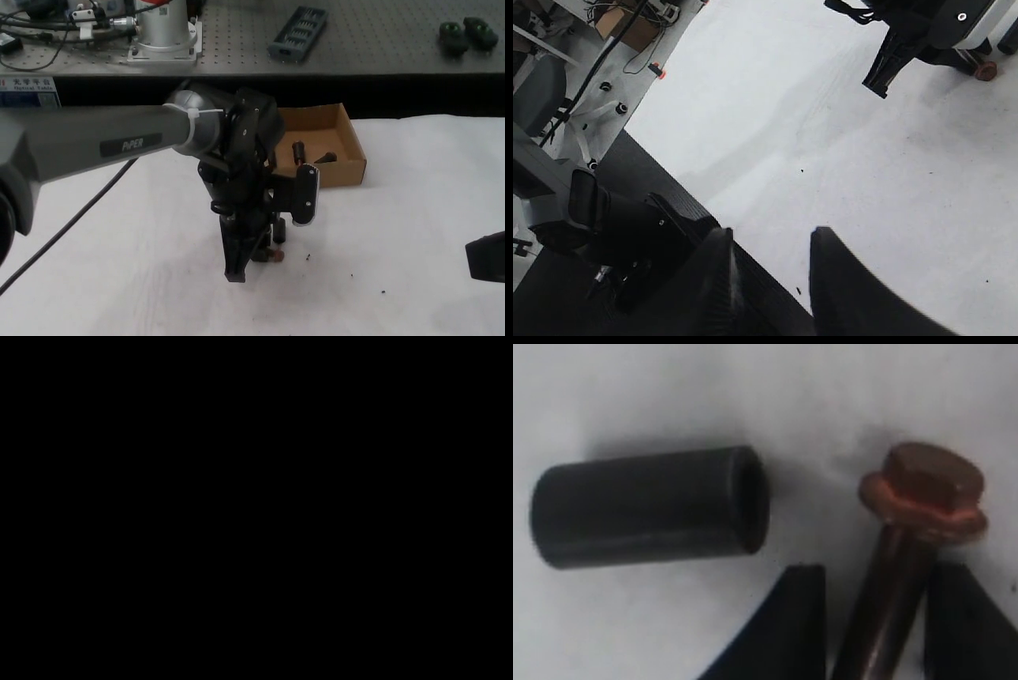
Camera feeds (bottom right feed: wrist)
How much jaw opening does the black sleeve @ x=649, y=506 require, in inches? Number only. 0.7
Along the viewing direction, how far away is the black sleeve @ x=649, y=506, in inches? Number only. 4.2
The black sleeve @ x=649, y=506 — real length, in inches? Number only. 1.4
What is the depth value of the copper bolt @ x=893, y=573, in inches? Number only. 4.1
